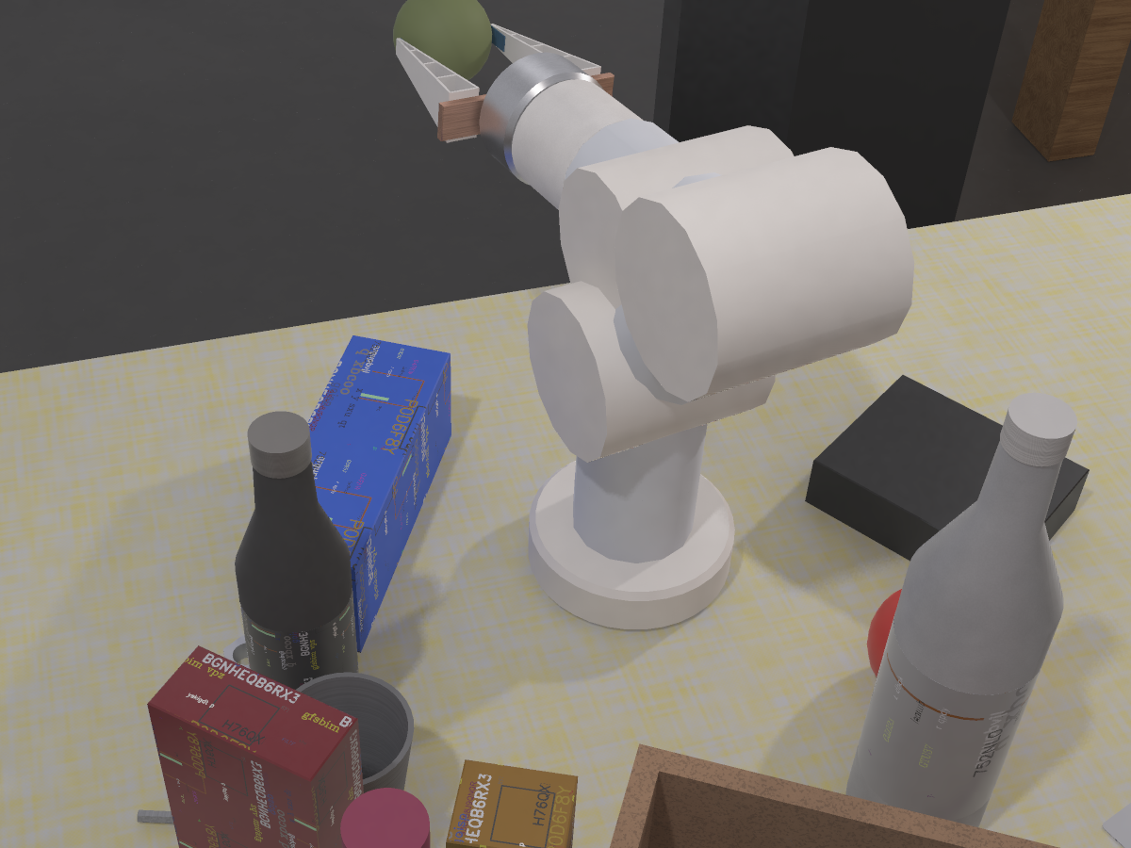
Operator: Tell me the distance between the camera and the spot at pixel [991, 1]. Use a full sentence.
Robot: The spot at pixel [991, 1] is at a depth of 176.7 cm.
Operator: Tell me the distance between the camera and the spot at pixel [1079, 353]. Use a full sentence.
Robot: The spot at pixel [1079, 353] is at a depth of 121.1 cm.
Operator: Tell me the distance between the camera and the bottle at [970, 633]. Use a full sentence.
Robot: The bottle at [970, 633] is at a depth of 75.7 cm.
